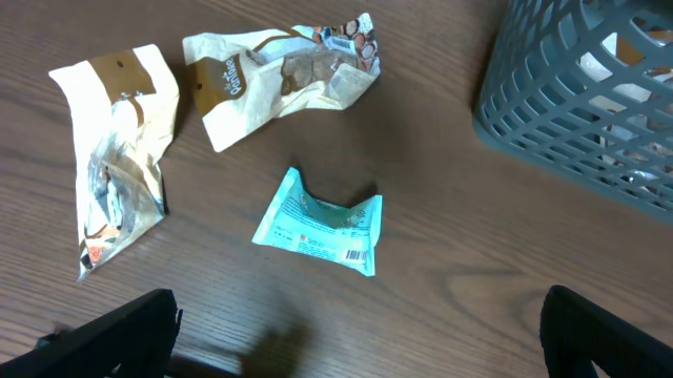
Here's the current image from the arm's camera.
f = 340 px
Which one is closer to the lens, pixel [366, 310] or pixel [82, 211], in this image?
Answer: pixel [82, 211]
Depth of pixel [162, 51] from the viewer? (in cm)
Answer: approx. 39.3 cm
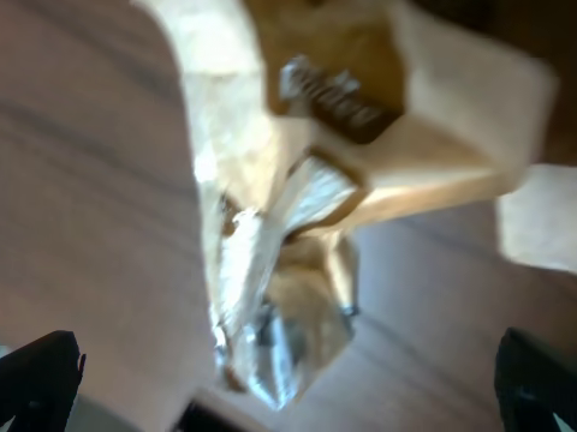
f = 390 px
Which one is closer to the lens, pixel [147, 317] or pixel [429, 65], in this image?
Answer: pixel [429, 65]
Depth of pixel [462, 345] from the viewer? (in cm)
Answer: approx. 21.1 cm
